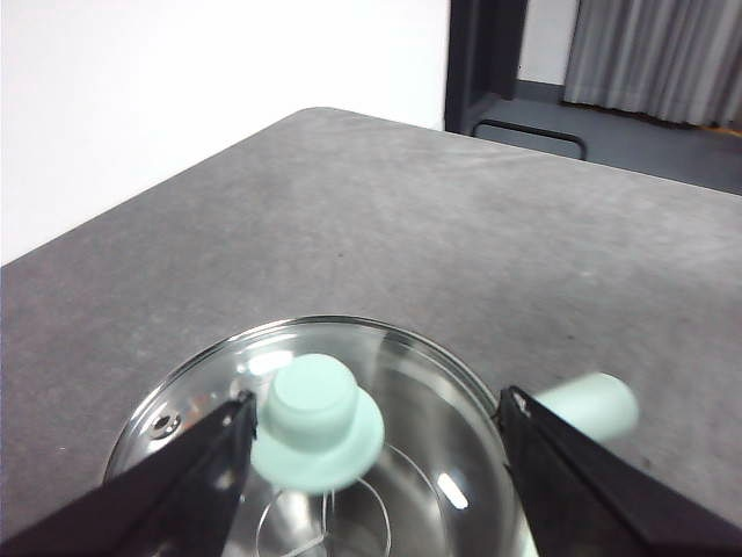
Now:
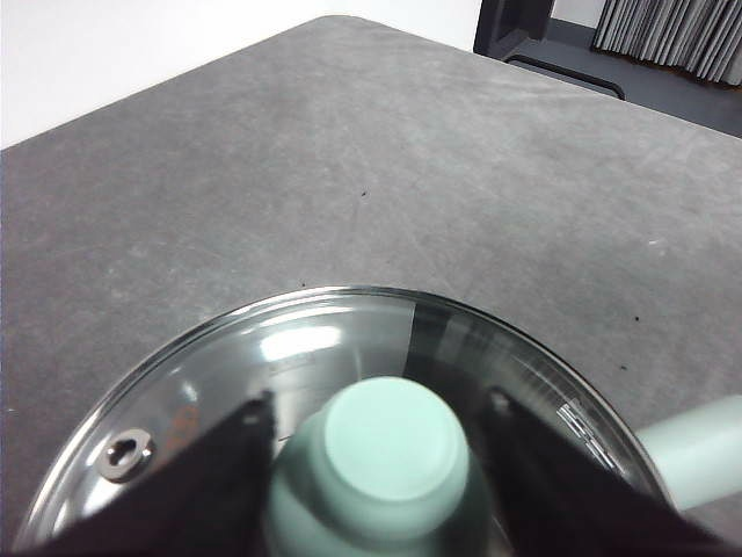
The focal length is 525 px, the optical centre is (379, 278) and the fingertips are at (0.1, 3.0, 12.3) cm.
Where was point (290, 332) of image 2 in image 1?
[269, 353]
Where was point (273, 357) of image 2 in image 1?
[258, 372]
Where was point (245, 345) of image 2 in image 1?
[237, 363]
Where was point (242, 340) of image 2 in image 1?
[235, 359]
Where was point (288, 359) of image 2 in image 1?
[269, 373]
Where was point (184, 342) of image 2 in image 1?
[195, 361]
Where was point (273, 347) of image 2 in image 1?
[257, 365]
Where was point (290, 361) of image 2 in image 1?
[271, 371]
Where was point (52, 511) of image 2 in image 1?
[125, 461]
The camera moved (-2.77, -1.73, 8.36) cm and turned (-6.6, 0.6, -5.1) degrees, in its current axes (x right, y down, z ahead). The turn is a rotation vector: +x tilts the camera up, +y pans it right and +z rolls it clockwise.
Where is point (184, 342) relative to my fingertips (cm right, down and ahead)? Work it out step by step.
Match in image 1: (195, 361)
Lens distortion: small
Corrected for the turn = (195, 361) rotated by (6.6, -0.6, 5.1) degrees = (187, 283)
Parallax in y = 283 - 342 = -59 px
Pixels from centre = 283 - 278 = 5 px
Depth = (focal length * move down - pixels from centre * move ahead) / parallax = (525 * (-1.73) - 5 * 8.36) / (-59) = (-908.25 - 41.8) / (-59) = -950.05 / (-59) = 16.1 cm
Right of the camera = (x - centre x) * depth / focal length = (184 - 379) * 16.1 / 525 = -6.0 cm
Down from the camera = (y - centre y) * depth / focal length = (342 - 278) * 16.1 / 525 = 2.0 cm
Offset = (right, down, depth) - fingertips = (-6.0, 2.0, 16.1) - (0.1, 3.0, 12.3) = (-6.1, -1.0, 3.8) cm
Would closing now pinch that exact spot? no
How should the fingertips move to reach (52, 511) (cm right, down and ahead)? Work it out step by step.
Match in image 1: (125, 461)
Lens distortion: small
Corrected for the turn = (125, 461) rotated by (6.6, -0.6, 5.1) degrees = (114, 374)
Parallax in y = 374 - 511 = -137 px
Pixels from centre = 374 - 278 = 96 px
Depth = (focal length * move down - pixels from centre * move ahead) / parallax = (525 * (-1.73) - 96 * 8.36) / (-137) = (-908.25 - 802.56) / (-137) = -1710.81 / (-137) = 12.5 cm
Right of the camera = (x - centre x) * depth / focal length = (52 - 379) * 12.5 / 525 = -7.8 cm
Down from the camera = (y - centre y) * depth / focal length = (511 - 278) * 12.5 / 525 = 5.5 cm
Offset = (right, down, depth) - fingertips = (-7.8, 5.5, 12.5) - (0.1, 3.0, 12.3) = (-7.9, 2.5, 0.2) cm
Would closing now pinch that exact spot? no
